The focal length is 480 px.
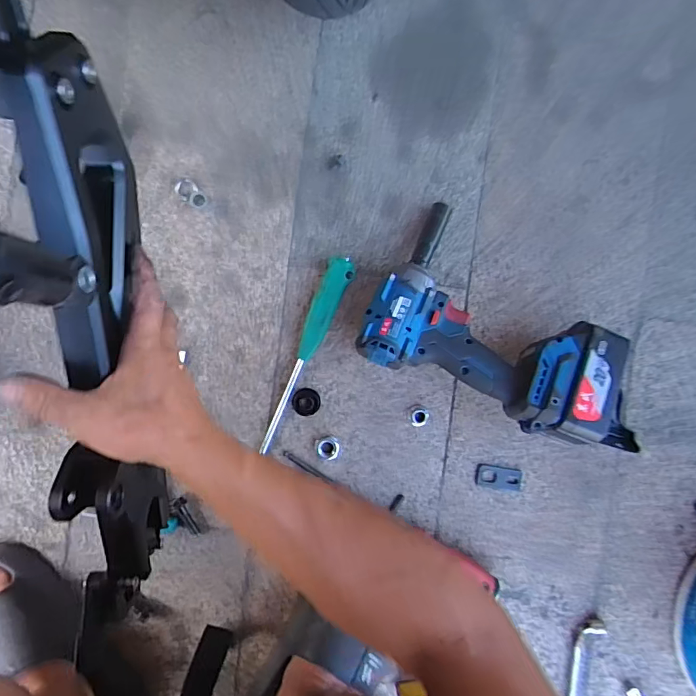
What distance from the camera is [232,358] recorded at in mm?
522

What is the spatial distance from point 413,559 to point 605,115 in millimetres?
520

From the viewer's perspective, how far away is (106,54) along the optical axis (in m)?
0.502

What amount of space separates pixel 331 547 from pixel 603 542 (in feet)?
1.396

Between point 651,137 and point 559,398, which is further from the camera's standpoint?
point 651,137

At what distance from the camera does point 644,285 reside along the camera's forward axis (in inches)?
21.94

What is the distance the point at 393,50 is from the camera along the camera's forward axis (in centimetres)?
52.3

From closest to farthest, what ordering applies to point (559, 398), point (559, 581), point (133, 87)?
point (559, 398) < point (133, 87) < point (559, 581)

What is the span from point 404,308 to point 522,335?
0.162 meters

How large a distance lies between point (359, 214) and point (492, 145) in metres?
0.168

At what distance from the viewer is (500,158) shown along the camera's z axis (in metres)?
0.531

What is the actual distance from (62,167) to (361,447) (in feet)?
1.278

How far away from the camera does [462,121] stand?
1.729 feet

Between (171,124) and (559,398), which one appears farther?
(171,124)

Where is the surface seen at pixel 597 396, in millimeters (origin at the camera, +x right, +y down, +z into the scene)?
(235, 45, 450)

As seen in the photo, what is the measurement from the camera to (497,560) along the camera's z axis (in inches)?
21.77

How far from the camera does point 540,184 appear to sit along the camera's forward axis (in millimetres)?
533

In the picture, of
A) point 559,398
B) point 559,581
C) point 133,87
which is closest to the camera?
point 559,398

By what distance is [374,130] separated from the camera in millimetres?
525

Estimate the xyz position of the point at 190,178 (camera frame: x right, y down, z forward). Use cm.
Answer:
(-17.0, -18.4, 51.8)

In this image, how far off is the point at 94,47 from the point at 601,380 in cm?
61.4

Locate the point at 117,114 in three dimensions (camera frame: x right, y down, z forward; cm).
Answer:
(-24.4, -24.8, 50.8)
